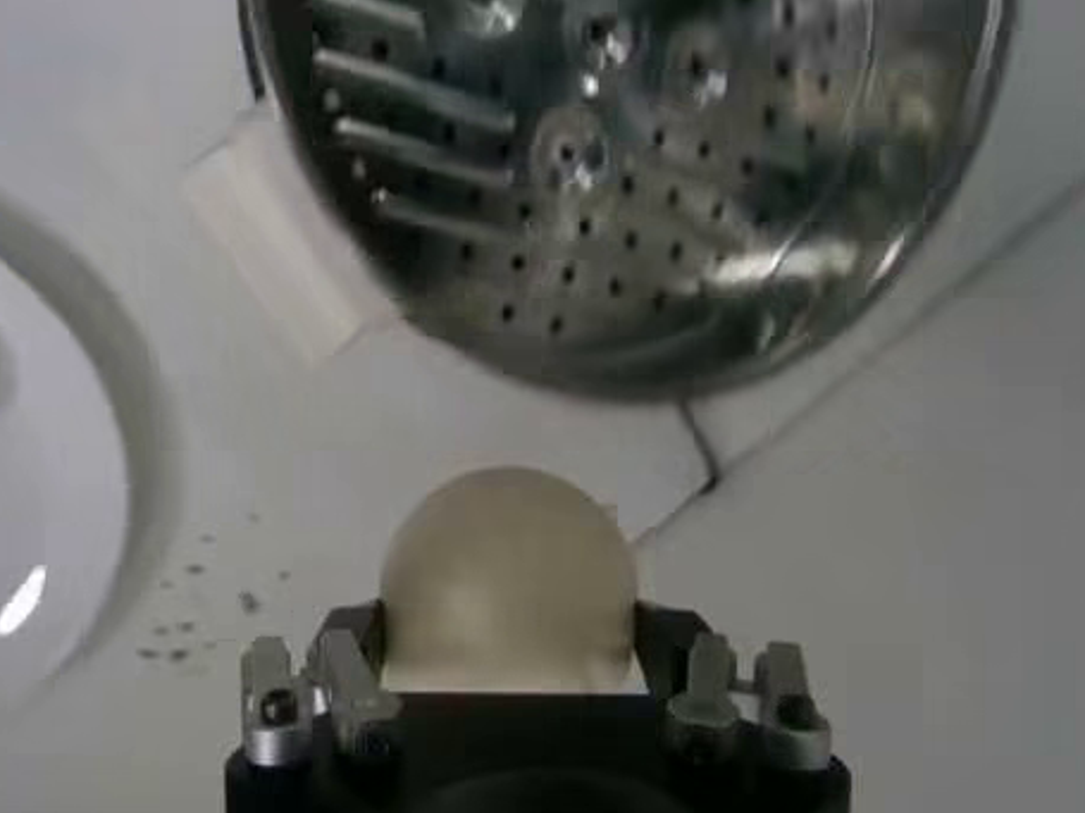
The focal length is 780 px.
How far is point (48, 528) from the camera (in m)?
0.459
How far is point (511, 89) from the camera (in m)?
0.328
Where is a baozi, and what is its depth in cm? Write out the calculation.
Location: (506, 578)
Edge pixels: (382, 577), (637, 580)
Size in pixels = sqrt((637 - 382)^2 + (580 - 577)^2) = 255 px
Real size: about 7.5 cm
Distance from the camera = focal length * real size / size in pixels = 780 * 7.5 / 255 = 22.9 cm
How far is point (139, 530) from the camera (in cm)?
48.7
